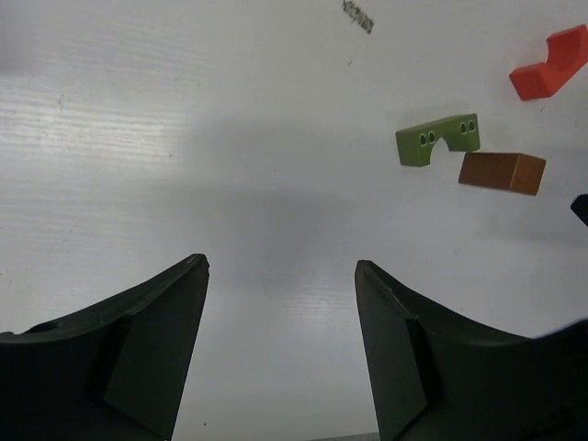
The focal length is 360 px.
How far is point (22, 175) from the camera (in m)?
0.245
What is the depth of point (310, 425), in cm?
34.8
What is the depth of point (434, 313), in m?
0.087
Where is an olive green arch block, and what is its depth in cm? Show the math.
Position in the image: (457, 129)
Edge pixels: (398, 152), (478, 129)
Apparent size = √((478 - 398)² + (152 - 129)²) = 83 px
Physical size ≈ 6.6 cm
Distance = focal length · physical size / apparent size = 360 · 6.6 / 83 = 28.6 cm
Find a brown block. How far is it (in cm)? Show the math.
Position in the image: (515, 172)
Edge pixels: (462, 163), (541, 177)
Apparent size = √((541 - 462)² + (177 - 163)²) = 80 px
Physical size ≈ 6.4 cm
Distance = focal length · physical size / apparent size = 360 · 6.4 / 80 = 28.8 cm
